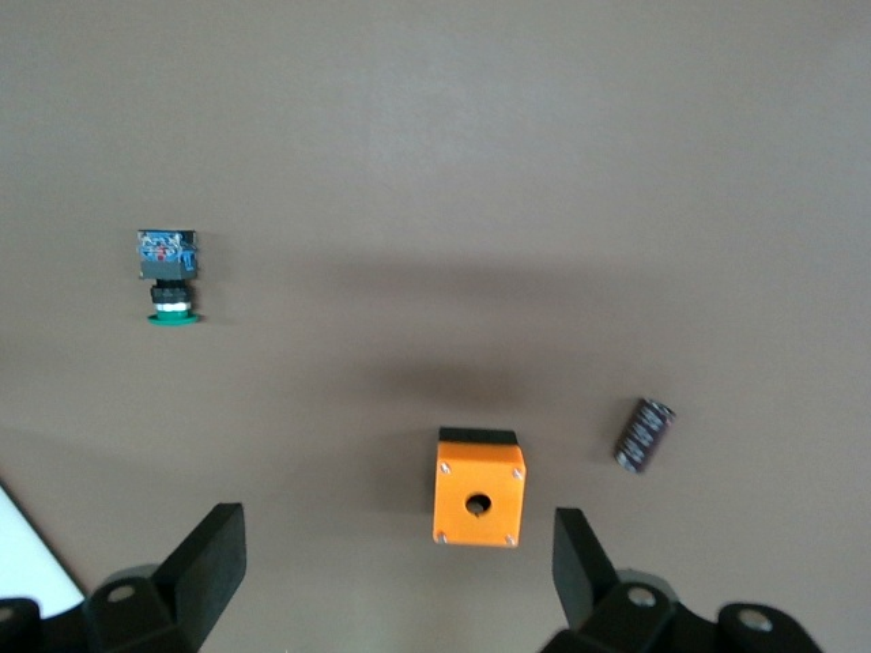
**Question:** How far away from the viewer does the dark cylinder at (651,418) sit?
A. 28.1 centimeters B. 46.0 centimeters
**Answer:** B.

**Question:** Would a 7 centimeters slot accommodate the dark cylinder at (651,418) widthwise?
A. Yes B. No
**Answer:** A.

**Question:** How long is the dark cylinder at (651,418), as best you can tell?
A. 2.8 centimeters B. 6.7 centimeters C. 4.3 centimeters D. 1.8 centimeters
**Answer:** B.

